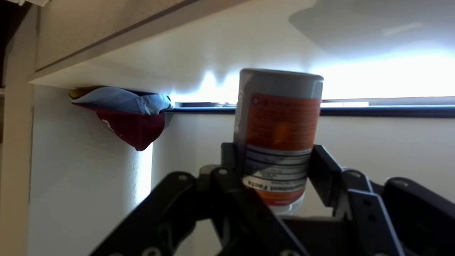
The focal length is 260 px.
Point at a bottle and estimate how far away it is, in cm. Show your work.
Location: (282, 120)
Endpoints: (233, 136), (313, 146)
Apparent size = sqrt((313 - 233)**2 + (146 - 136)**2) = 81 px
Real size ~ 4.7 cm
Distance from the camera = focal length * real size / apparent size = 260 * 4.7 / 81 = 15.1 cm
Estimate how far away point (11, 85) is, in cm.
90.2
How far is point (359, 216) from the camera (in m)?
0.088
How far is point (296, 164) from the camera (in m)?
0.149
